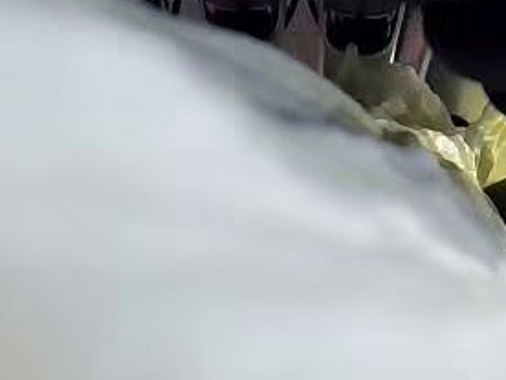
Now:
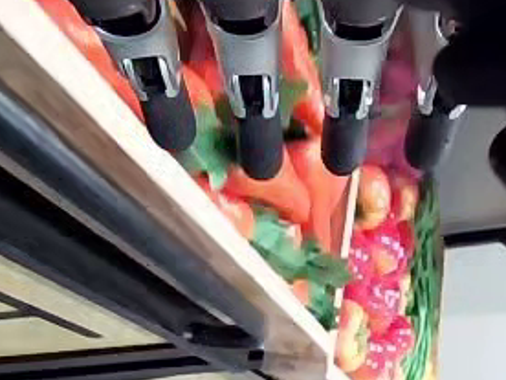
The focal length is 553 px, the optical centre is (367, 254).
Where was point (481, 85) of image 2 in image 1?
on the gripper
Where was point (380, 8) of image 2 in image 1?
on the gripper
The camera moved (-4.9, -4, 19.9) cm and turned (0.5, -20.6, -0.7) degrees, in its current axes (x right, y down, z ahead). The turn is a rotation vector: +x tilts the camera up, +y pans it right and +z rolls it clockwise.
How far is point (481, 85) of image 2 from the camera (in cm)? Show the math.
In image 1: it moves with the camera, so can't triangulate
Estimated depth ≈ 6.4 cm
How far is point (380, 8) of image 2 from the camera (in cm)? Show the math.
In image 1: it moves with the camera, so can't triangulate
Estimated depth ≈ 11.7 cm
